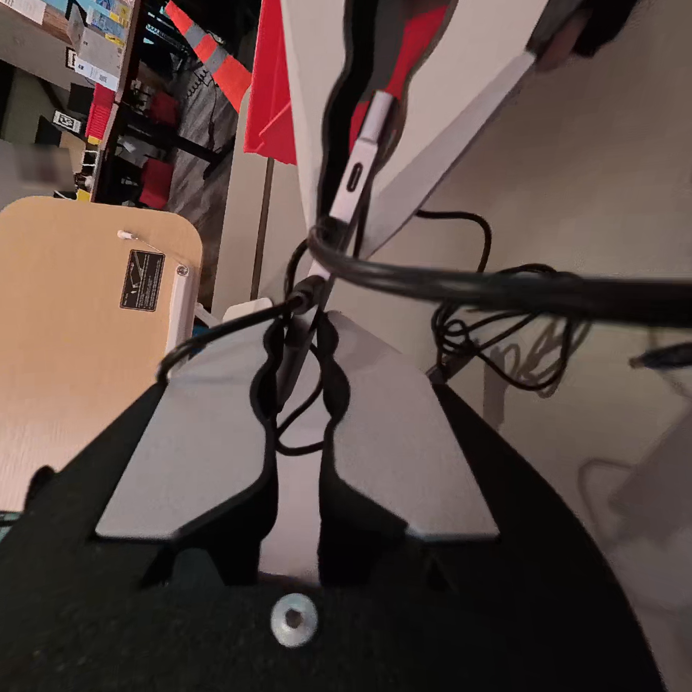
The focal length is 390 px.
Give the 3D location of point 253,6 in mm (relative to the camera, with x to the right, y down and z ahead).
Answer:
(-683, -2419, 2748)

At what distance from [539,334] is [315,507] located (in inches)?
10.01

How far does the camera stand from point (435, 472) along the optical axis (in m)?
0.075

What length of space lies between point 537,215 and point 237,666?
11.31 inches

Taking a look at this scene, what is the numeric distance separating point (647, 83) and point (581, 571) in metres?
0.279

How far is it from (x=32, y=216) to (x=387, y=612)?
0.539 m

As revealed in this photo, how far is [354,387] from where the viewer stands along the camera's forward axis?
9.4 cm

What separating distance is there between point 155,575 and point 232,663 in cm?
2.0

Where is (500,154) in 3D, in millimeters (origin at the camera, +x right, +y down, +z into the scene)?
(108, -136, 297)

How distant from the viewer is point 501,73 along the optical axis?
94 mm

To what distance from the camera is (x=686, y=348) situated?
0.666 feet

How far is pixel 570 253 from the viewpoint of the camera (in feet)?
0.817

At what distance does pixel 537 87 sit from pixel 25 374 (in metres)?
0.521

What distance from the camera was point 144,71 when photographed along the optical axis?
15.537ft

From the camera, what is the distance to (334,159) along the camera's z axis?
117 mm

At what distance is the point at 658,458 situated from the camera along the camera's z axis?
20.3cm

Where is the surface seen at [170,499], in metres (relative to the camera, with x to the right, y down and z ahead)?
(-0.031, 0.027, 0.064)

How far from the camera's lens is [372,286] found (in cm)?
8.2

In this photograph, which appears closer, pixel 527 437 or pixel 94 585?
pixel 94 585
